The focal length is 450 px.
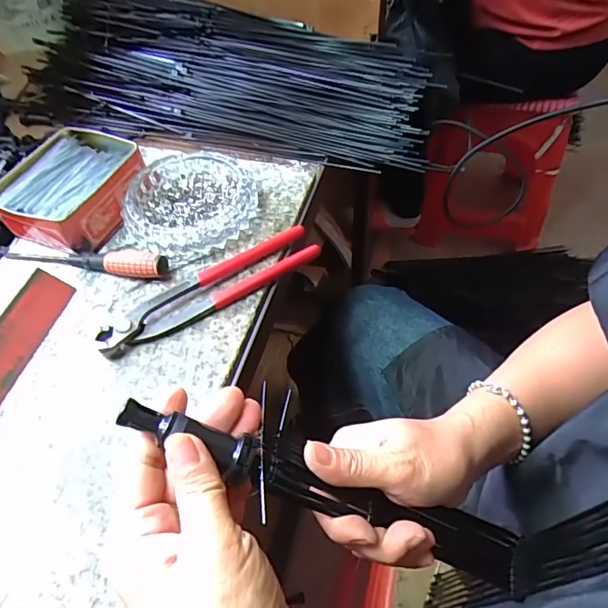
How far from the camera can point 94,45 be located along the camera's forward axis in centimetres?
65.9

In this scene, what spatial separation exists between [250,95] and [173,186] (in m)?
0.199

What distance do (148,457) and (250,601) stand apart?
8.0 cm

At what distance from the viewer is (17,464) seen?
0.322m

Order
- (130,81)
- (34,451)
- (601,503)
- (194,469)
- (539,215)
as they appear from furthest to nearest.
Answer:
(539,215), (130,81), (34,451), (601,503), (194,469)

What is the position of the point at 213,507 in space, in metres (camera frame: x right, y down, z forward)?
(-0.037, 0.084, 0.193)

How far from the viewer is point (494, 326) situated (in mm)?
1214

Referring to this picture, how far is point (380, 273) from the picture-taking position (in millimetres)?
1351

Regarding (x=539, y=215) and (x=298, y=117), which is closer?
(x=298, y=117)

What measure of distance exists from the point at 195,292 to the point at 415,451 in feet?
0.748

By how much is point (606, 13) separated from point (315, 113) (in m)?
0.840

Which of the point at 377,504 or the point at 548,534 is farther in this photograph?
the point at 548,534

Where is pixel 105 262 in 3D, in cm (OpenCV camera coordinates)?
(-17.6, -3.7, 40.4)

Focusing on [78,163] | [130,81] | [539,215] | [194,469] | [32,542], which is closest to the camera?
[194,469]

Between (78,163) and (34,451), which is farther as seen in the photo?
(78,163)

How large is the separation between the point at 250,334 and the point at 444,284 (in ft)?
3.468

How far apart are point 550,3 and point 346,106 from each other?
76.5cm

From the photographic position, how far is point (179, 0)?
669 millimetres

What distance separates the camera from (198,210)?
44.7 centimetres

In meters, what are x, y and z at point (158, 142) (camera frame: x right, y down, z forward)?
(-0.182, -0.203, 0.562)

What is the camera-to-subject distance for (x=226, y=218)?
42.1 cm

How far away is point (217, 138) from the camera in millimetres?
540

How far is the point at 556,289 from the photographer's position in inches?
50.74
